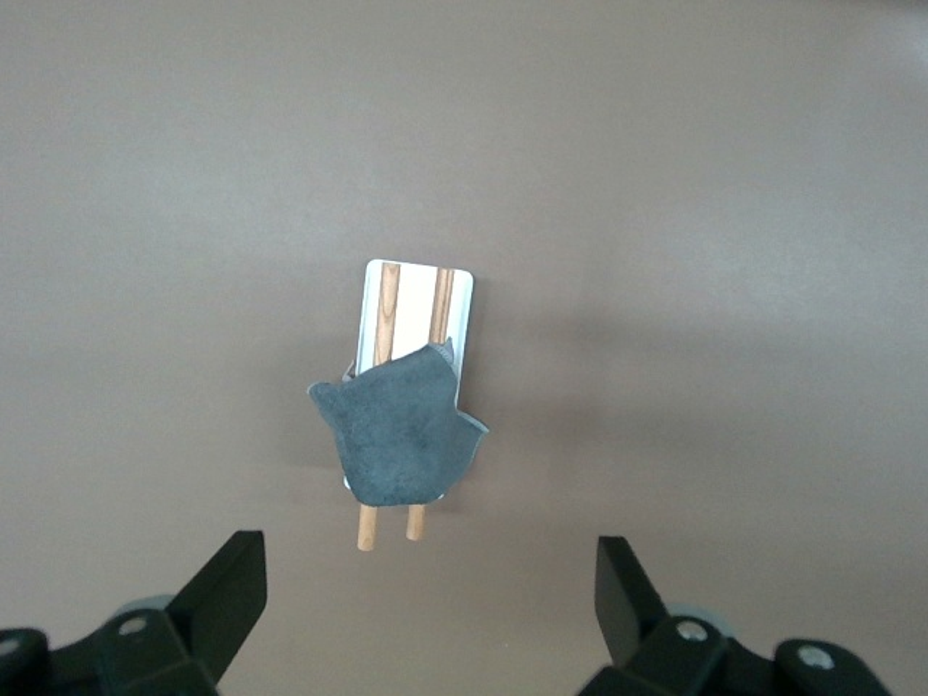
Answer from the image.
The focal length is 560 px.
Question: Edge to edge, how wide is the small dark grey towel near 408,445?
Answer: About 4.2 in

